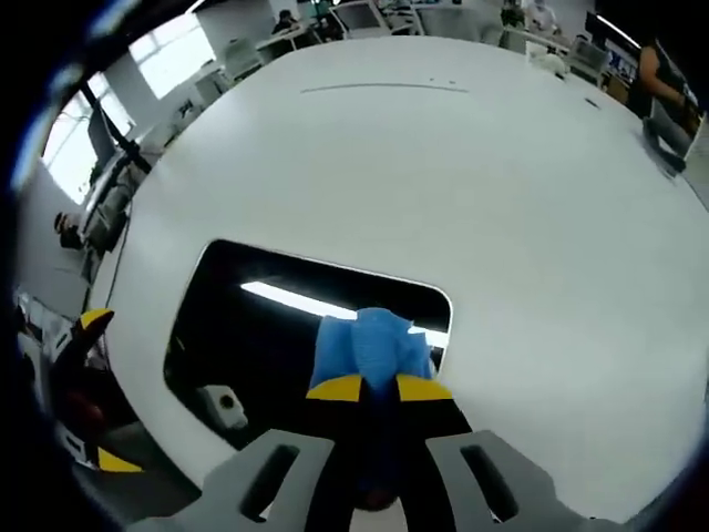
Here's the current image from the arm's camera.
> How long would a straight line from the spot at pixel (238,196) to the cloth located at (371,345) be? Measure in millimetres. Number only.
220
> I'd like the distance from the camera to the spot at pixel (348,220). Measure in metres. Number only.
0.182
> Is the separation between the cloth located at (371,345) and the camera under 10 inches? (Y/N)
Y.
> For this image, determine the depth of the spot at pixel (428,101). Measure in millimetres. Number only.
251
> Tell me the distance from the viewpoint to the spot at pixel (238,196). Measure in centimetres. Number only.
22.2
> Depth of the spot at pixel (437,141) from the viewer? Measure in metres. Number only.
0.209
